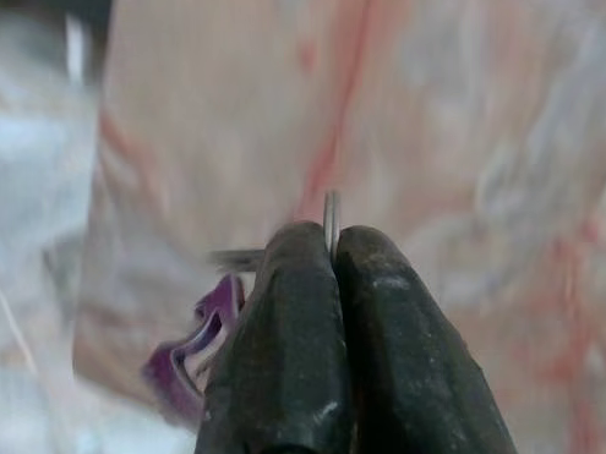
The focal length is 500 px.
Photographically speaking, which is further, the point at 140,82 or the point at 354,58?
the point at 140,82

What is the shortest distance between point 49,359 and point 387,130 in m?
0.743

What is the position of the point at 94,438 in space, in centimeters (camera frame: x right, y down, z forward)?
(-31.5, 32.0, 73.1)

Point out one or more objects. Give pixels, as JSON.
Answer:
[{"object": "thin metal key ring", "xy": [331, 220]}, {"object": "purple tag", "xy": [190, 349]}]

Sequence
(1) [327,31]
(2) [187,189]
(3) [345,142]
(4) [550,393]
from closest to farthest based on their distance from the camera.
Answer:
1. (1) [327,31]
2. (3) [345,142]
3. (2) [187,189]
4. (4) [550,393]

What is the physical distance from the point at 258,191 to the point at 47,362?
2.161ft

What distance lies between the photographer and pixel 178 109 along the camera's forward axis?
0.270 m

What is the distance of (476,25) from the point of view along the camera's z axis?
0.694ft

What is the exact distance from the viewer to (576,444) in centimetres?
41.5

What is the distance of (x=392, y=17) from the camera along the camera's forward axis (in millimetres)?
216

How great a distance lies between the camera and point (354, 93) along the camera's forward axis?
24.3 cm

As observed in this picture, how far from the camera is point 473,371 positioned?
63mm

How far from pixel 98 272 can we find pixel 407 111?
0.275m

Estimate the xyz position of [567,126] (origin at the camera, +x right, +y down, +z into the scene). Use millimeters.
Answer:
(124, -47, 234)

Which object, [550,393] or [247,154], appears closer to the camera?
[247,154]

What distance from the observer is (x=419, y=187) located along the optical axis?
271 millimetres

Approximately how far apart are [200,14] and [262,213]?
0.404 ft

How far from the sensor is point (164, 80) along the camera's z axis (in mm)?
260
